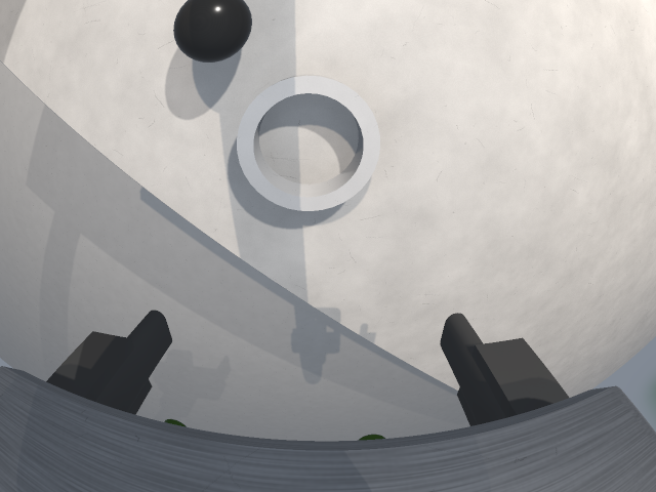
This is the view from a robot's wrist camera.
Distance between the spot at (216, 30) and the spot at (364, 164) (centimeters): 13.2 centimeters
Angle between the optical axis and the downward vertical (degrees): 36 degrees
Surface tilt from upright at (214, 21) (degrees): 69 degrees
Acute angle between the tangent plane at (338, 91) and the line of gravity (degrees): 90 degrees
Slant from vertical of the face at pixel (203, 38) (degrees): 65 degrees
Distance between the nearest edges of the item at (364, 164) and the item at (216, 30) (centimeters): 3.2 centimeters
